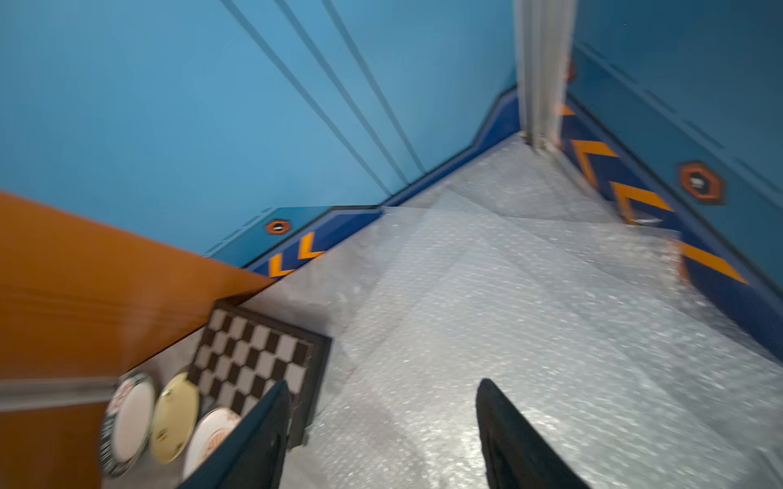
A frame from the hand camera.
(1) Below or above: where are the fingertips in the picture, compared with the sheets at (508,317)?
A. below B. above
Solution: A
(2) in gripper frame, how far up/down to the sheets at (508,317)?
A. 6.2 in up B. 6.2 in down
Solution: B
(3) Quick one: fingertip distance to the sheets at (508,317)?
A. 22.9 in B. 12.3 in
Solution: B
